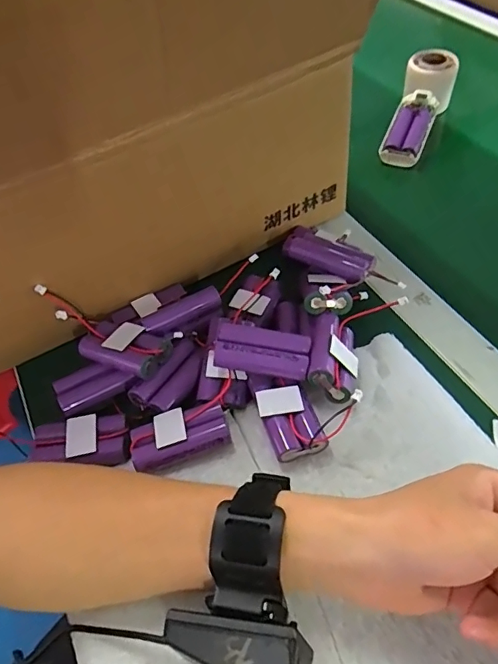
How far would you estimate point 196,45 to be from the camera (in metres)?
0.290

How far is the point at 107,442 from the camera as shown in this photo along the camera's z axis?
347 millimetres

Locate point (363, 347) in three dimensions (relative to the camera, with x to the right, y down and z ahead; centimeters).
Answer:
(8.9, 1.2, 38.7)

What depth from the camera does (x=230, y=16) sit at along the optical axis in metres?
0.286

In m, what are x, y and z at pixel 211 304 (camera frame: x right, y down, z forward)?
(-0.030, -0.022, 0.405)

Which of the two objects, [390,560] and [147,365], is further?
[147,365]

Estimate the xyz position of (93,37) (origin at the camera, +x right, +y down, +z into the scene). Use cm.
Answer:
(-7.8, -14.7, 24.9)

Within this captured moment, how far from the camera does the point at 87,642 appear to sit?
0.918 ft

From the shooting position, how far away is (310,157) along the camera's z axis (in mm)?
415

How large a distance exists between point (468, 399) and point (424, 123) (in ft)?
1.120

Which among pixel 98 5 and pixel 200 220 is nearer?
pixel 98 5

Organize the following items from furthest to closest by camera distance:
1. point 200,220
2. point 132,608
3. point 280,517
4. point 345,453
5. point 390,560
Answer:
point 200,220 > point 345,453 > point 132,608 > point 280,517 > point 390,560

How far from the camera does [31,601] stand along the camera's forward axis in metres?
0.276

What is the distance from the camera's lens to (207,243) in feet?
1.385

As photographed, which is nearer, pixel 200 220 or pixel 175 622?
pixel 175 622

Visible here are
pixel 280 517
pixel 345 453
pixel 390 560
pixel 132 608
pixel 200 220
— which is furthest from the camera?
pixel 200 220

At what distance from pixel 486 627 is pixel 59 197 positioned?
1.078 ft

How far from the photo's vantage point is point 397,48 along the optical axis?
0.754 meters

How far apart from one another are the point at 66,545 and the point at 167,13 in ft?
0.944

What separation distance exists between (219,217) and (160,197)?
6.2 cm

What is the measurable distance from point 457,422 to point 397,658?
14.9 cm

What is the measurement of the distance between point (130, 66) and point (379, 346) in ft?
0.839

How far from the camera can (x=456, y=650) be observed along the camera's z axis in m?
0.262
